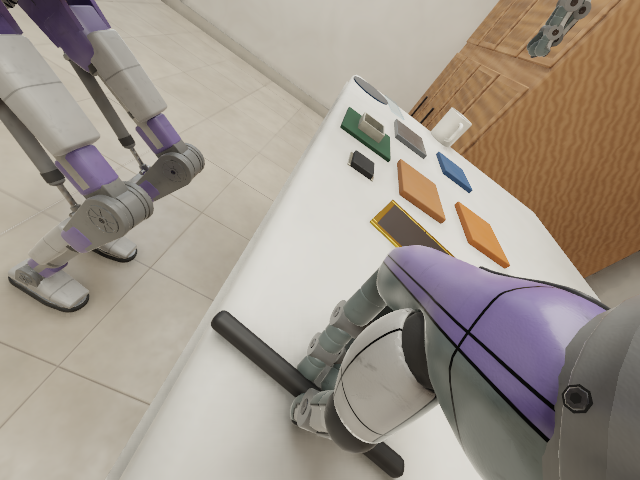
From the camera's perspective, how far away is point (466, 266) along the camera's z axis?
0.094 metres

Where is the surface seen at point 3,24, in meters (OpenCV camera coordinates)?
(-0.452, -0.308, 0.415)

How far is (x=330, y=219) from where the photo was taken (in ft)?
1.012

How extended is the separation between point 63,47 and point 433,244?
0.739 m

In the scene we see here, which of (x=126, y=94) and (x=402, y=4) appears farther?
(x=402, y=4)

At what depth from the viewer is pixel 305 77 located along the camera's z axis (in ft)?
8.744

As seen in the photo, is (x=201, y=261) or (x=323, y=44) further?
(x=323, y=44)

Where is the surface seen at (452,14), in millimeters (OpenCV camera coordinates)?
(1014, -1725, 2225)

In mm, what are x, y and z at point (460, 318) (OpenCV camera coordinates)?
(33, 19, 69)

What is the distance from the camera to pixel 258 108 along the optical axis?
218.2 cm

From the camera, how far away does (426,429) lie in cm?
20.4

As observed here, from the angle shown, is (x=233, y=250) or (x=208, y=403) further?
(x=233, y=250)

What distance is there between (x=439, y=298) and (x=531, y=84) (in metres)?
1.506

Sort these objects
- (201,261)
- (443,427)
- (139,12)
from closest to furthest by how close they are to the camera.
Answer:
(443,427) < (201,261) < (139,12)

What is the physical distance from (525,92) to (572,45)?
0.185 metres

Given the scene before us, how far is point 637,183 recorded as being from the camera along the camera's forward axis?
1283 millimetres

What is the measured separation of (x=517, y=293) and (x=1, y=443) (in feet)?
3.075

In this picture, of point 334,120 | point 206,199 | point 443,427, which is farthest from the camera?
point 206,199

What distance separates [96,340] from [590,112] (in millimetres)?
1878

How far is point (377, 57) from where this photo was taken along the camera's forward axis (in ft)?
8.121

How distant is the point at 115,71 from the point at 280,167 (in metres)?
1.273

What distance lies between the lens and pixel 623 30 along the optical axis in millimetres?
1002

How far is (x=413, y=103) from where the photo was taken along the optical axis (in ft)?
8.648
